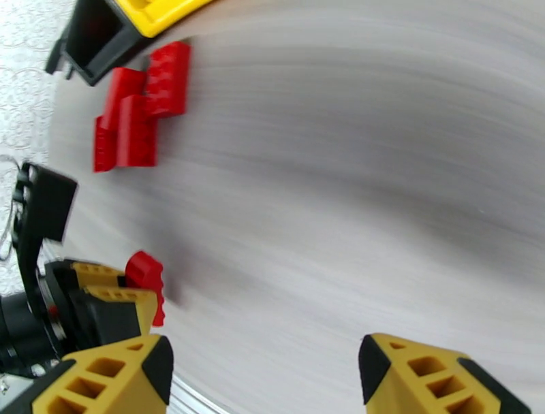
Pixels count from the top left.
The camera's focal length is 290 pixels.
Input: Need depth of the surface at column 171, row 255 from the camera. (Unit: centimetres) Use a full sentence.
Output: The camera is separated from the surface at column 171, row 255 by 24.4 centimetres.
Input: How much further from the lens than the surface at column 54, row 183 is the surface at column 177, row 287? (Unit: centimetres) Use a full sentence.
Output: The depth of the surface at column 177, row 287 minus the depth of the surface at column 54, row 183 comes out to 11.3 centimetres.
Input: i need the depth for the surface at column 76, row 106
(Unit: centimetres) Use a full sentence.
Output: By my estimate, the surface at column 76, row 106 is 35.0 centimetres from the camera.
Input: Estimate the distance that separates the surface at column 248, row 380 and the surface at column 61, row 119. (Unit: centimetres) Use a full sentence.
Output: The straight-line distance between the surface at column 248, row 380 and the surface at column 61, row 119 is 50.9 centimetres.
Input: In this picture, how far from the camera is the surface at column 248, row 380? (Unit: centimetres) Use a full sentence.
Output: From the lens, the surface at column 248, row 380 is about 21.4 centimetres away.
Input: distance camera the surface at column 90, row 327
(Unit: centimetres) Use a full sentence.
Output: From the lens, the surface at column 90, row 327 is about 15.0 centimetres away.
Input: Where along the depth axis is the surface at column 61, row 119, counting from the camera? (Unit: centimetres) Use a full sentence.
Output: From the viewpoint of this photo, the surface at column 61, row 119 is 39.0 centimetres away.
